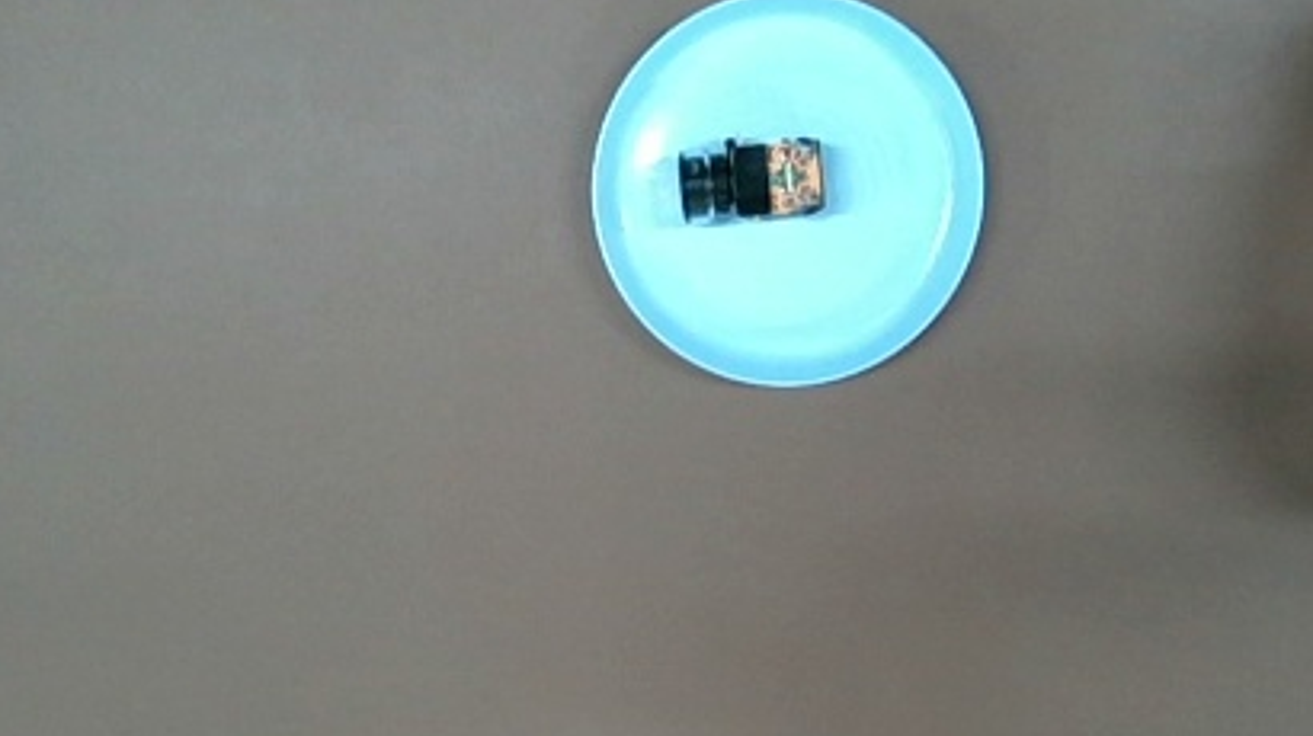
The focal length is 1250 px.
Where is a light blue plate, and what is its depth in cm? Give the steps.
Location: (773, 302)
Opposite edges: (594, 188), (981, 188)
Size in pixels = 981 - 594 = 387 px
Actual size: about 18.5 cm
Depth = focal length * actual size / size in pixels = 1250 * 18.5 / 387 = 59.8 cm
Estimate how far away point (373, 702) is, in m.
0.666
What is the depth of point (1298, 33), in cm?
58.5
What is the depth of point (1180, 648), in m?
0.642
